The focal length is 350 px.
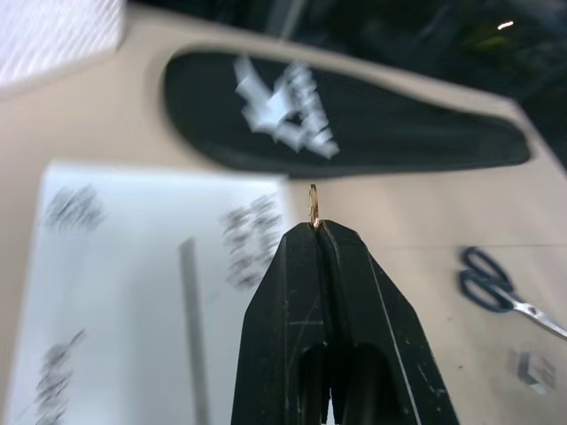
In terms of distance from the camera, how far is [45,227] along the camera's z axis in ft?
0.511

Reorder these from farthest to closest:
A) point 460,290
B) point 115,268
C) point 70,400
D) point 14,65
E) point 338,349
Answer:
point 460,290
point 14,65
point 115,268
point 70,400
point 338,349

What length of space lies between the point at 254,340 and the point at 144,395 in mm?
92

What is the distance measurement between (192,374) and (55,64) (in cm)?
34.4

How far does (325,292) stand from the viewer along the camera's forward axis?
0.069 metres

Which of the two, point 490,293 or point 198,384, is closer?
point 198,384

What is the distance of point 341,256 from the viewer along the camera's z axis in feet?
0.240

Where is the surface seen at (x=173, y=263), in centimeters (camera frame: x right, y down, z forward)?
(-5.1, 2.3, 16.0)

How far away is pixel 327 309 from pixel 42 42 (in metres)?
0.375

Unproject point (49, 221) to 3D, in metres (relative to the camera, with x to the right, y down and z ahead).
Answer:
(-0.106, 0.004, 0.157)

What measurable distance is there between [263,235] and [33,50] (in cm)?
29.1

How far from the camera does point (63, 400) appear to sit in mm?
119

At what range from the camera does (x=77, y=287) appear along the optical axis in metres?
0.142

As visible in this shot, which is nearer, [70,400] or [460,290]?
[70,400]

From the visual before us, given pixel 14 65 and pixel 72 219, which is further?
pixel 14 65

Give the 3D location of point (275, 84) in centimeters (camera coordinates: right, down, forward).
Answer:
(-1.1, -17.1, 46.6)

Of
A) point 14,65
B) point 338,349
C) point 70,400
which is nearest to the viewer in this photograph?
point 338,349

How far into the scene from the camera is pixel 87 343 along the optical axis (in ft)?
0.430

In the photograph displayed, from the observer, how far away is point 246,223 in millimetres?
186

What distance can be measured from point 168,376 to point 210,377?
1.6cm

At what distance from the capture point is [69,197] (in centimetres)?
16.5

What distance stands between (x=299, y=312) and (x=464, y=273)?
43.6 cm

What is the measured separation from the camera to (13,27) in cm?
28.4
